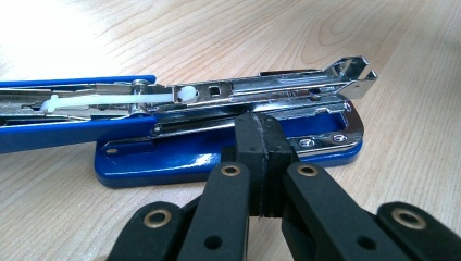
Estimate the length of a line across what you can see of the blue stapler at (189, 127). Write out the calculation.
Physical span ≈ 4.3 cm
Opposite edges: (186, 84), (193, 180)
Span in pixels = √((193 - 186)² + (180 - 84)²) = 96 px
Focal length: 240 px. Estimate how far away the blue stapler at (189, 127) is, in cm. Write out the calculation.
Distance from the camera = focal length × physical span / span in pixels = 240 × 4.3 / 96 = 10.8 cm
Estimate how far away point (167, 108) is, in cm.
9.7
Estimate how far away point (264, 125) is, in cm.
8.6
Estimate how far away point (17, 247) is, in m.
0.09
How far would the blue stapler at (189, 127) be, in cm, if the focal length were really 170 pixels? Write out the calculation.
Distance from the camera = focal length × physical span / span in pixels = 170 × 4.3 / 96 = 7.6 cm
